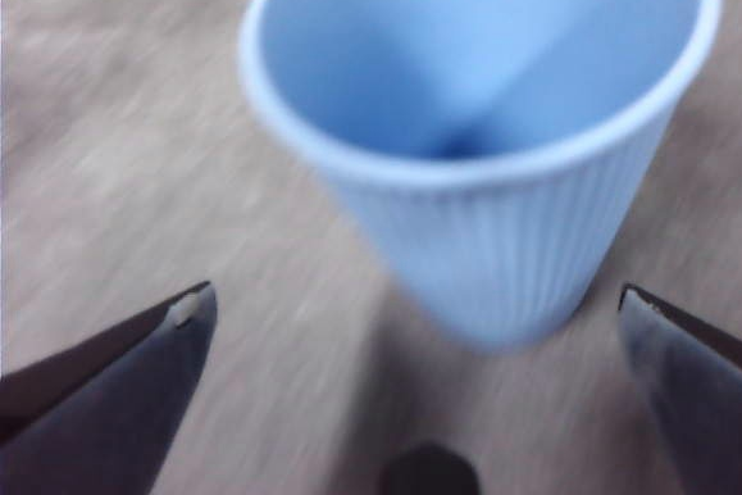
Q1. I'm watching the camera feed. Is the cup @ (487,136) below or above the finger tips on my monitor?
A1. above

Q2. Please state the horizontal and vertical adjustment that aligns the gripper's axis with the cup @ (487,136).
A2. 2.0 cm to the right, then 2.4 cm up

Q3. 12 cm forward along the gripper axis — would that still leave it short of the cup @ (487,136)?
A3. no

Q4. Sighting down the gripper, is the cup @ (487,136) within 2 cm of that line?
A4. no

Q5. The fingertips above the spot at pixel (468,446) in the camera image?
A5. yes

